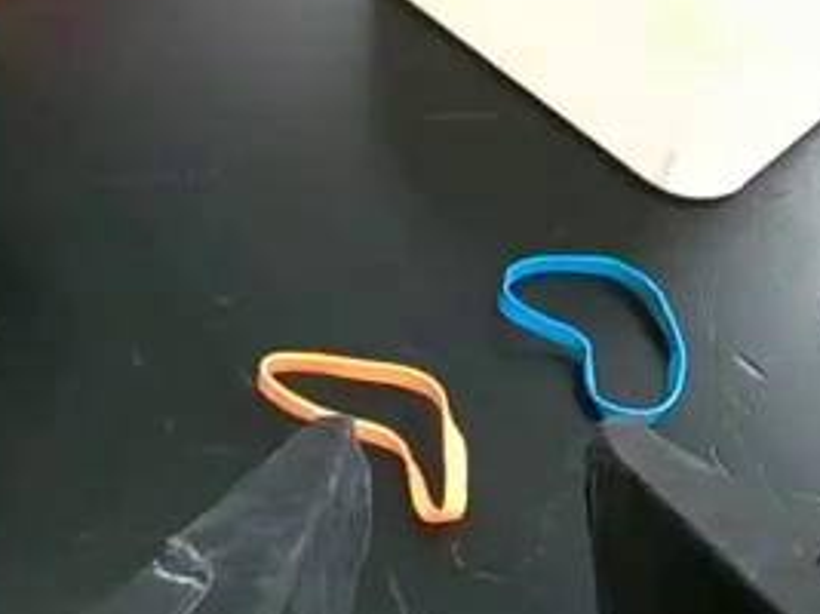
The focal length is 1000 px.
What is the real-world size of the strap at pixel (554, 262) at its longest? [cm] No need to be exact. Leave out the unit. 6
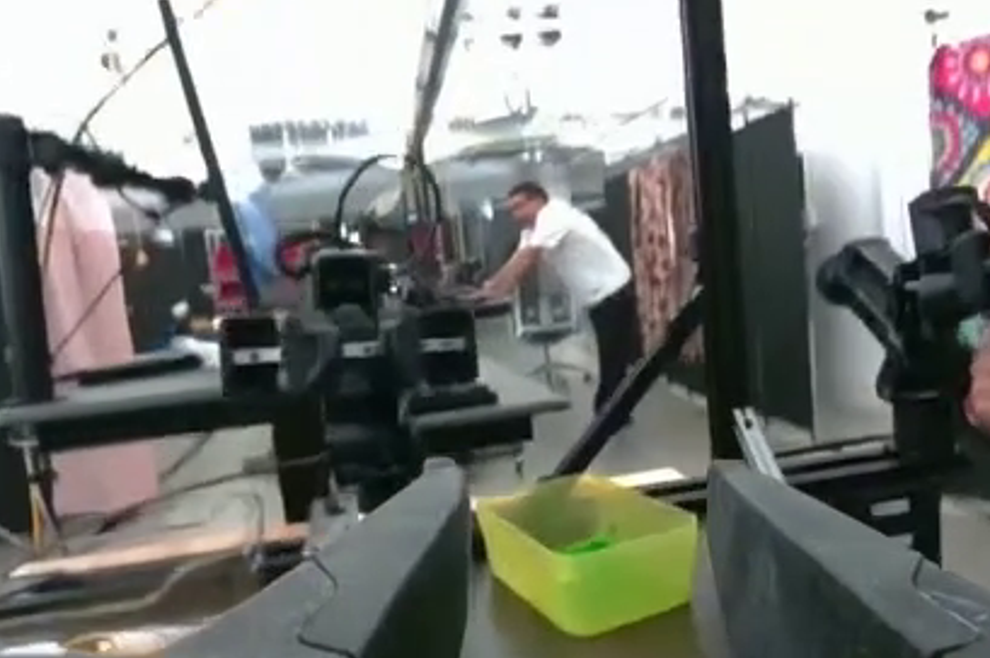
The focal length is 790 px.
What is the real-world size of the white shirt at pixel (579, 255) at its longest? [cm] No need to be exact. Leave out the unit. 64
